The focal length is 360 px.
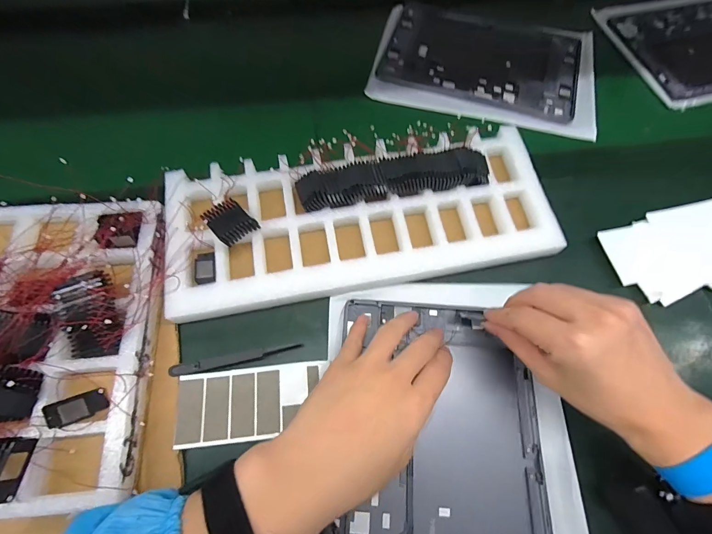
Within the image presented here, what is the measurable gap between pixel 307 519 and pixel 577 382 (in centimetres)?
19.5

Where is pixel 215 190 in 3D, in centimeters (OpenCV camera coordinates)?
(-13.9, -7.6, 35.4)

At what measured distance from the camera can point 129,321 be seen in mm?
296

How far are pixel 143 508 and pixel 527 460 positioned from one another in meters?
0.275

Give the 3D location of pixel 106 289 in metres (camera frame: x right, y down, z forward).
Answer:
(-0.207, 0.018, 0.296)

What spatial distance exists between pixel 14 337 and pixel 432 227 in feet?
1.176

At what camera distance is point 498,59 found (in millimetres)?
484

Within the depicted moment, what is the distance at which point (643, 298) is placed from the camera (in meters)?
0.346

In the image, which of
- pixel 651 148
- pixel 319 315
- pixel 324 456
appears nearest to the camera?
pixel 324 456

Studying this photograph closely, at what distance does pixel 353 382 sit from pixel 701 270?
1.207ft

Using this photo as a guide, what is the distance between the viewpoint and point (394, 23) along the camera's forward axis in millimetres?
504

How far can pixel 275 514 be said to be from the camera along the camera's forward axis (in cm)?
19.5

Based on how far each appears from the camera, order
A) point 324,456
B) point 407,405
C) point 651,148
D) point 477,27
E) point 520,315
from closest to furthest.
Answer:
point 324,456 → point 407,405 → point 520,315 → point 651,148 → point 477,27

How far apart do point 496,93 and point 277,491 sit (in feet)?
1.599

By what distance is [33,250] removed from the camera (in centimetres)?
30.6

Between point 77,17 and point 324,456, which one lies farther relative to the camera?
point 77,17

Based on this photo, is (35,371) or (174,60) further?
(174,60)

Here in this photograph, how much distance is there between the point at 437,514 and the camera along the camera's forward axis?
27.7 centimetres

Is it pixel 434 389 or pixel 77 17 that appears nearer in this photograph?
pixel 434 389

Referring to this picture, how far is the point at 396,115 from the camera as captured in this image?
44.4 cm

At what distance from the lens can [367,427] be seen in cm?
22.5

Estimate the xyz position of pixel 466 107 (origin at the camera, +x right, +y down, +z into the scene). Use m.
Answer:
(0.138, -0.199, 0.448)

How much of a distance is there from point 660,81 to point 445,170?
1.202ft
